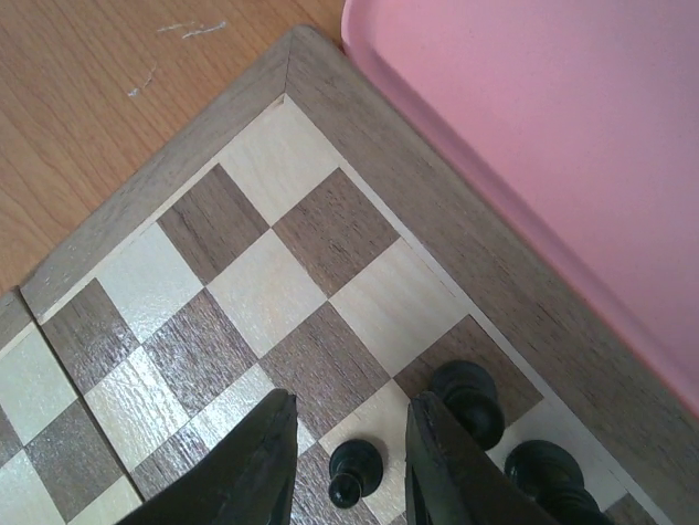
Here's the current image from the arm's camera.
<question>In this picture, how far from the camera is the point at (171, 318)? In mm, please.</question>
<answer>It's about 144 millimeters away.</answer>
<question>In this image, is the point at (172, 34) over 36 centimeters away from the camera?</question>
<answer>Nope.</answer>
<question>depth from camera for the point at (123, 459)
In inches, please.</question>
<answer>About 5.6 inches from the camera.</answer>
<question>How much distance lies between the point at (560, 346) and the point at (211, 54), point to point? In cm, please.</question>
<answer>Looks like 17.4 centimeters.</answer>
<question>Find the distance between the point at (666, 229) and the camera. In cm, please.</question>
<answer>Approximately 13.8 centimeters.</answer>
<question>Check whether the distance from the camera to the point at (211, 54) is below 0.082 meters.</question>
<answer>Nope.</answer>
